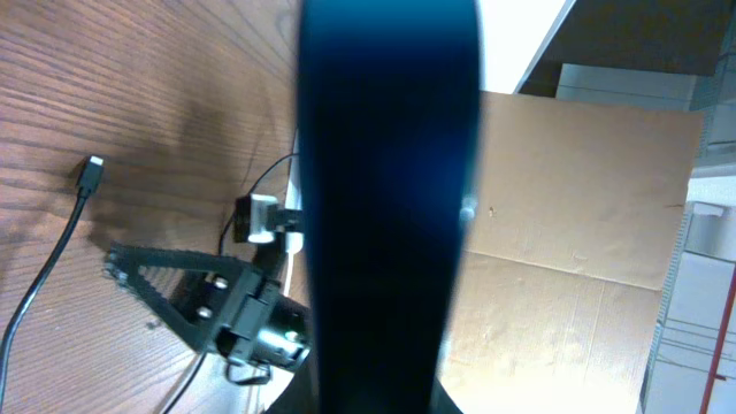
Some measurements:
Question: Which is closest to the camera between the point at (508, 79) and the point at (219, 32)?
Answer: Between the point at (219, 32) and the point at (508, 79), the nearer to the camera turns out to be the point at (219, 32).

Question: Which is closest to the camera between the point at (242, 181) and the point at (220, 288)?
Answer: Between the point at (220, 288) and the point at (242, 181), the nearer to the camera turns out to be the point at (220, 288).

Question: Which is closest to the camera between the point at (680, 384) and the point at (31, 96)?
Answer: Between the point at (31, 96) and the point at (680, 384), the nearer to the camera turns out to be the point at (31, 96).

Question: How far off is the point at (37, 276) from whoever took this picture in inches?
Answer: From the look of it, the point at (37, 276) is 9.8 inches from the camera.

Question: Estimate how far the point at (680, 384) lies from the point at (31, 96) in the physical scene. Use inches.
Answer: The segment joining the point at (31, 96) and the point at (680, 384) has a length of 150.5 inches.

